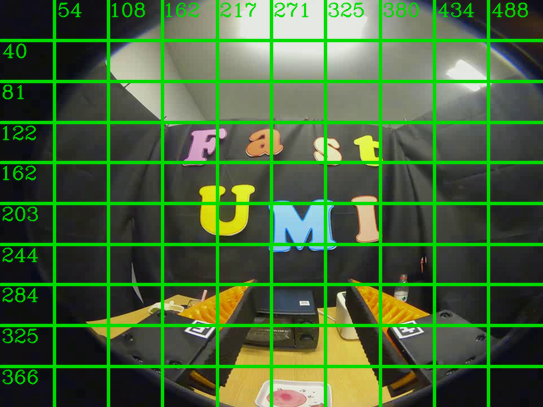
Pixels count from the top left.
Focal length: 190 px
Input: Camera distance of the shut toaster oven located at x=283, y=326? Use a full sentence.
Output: By my estimate, the shut toaster oven located at x=283, y=326 is 39.4cm from the camera.
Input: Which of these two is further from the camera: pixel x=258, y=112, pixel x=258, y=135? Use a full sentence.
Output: Of pixel x=258, y=112 and pixel x=258, y=135, the one with the larger depth is pixel x=258, y=112.
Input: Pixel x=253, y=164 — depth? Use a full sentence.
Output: By my estimate, pixel x=253, y=164 is 107.0cm from the camera.
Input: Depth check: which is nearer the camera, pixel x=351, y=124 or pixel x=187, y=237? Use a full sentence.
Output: Between pixel x=351, y=124 and pixel x=187, y=237, the lens is nearest to pixel x=187, y=237.
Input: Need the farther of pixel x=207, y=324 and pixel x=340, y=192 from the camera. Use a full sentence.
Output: Between pixel x=207, y=324 and pixel x=340, y=192, the greater distance from the camera belongs to pixel x=340, y=192.
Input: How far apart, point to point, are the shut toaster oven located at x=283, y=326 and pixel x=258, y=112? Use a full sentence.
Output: The actual distance between the shut toaster oven located at x=283, y=326 and pixel x=258, y=112 is close to 289.2cm.
